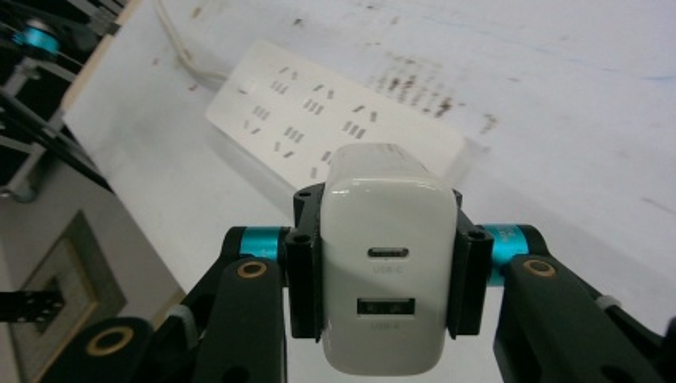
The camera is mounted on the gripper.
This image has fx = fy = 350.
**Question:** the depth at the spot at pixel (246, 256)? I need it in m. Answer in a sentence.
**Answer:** Seen from the camera, the spot at pixel (246, 256) lies at a depth of 0.083 m.

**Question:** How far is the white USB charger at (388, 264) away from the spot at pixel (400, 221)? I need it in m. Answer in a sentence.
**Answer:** The distance separating the white USB charger at (388, 264) and the spot at pixel (400, 221) is roughly 0.011 m.

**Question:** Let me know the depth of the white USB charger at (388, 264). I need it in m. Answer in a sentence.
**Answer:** In this image, the depth of the white USB charger at (388, 264) is roughly 0.079 m.

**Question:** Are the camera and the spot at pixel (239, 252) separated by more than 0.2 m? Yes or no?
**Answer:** no

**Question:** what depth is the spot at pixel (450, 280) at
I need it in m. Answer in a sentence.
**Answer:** The spot at pixel (450, 280) is at a depth of 0.084 m.

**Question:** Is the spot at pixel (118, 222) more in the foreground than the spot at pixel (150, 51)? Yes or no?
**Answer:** no

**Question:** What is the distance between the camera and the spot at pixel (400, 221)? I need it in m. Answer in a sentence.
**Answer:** The camera depth at the spot at pixel (400, 221) is 0.077 m.

